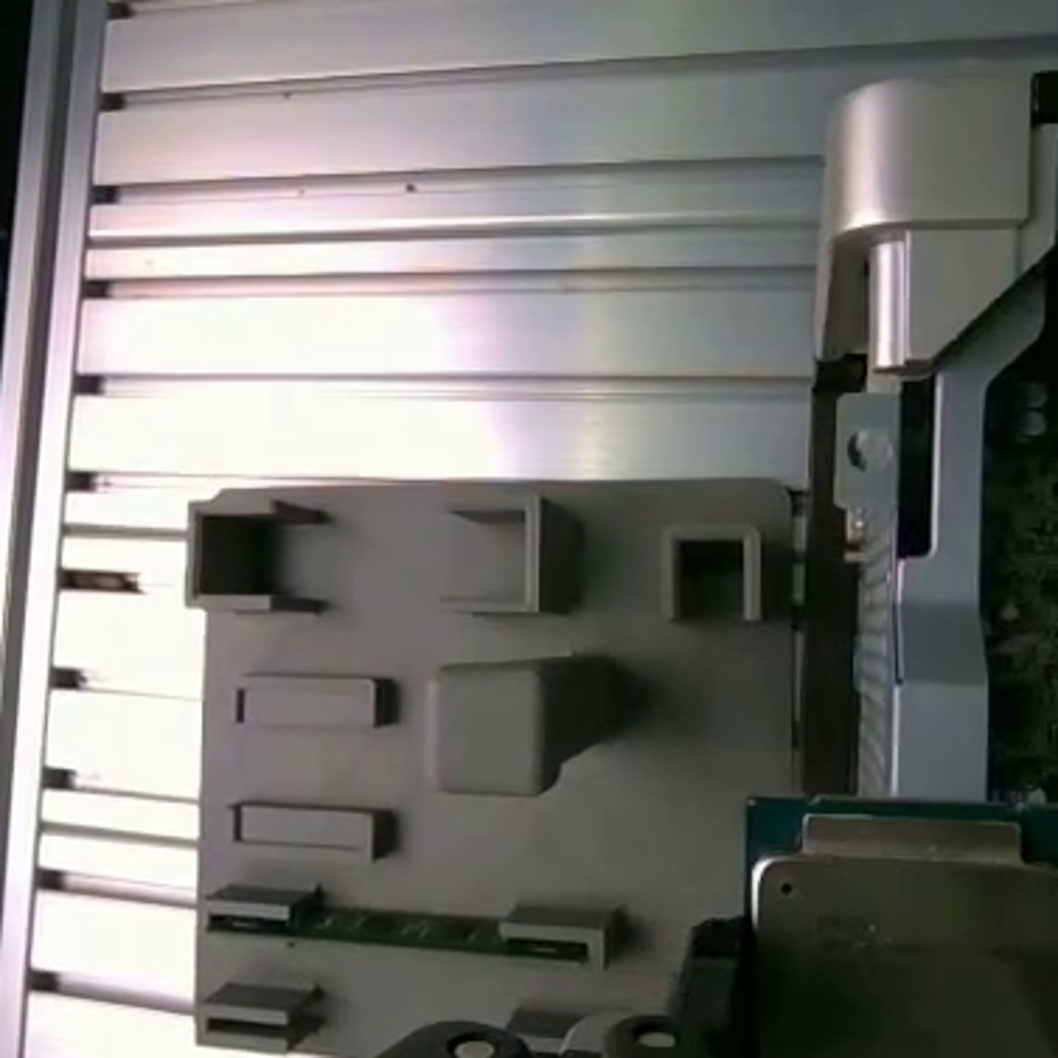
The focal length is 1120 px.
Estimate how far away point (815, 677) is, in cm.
34.0
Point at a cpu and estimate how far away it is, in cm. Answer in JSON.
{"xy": [921, 983], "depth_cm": 15.8}
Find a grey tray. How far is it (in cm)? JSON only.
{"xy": [481, 775], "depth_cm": 24.7}
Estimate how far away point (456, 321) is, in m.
0.40
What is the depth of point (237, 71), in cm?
42.4
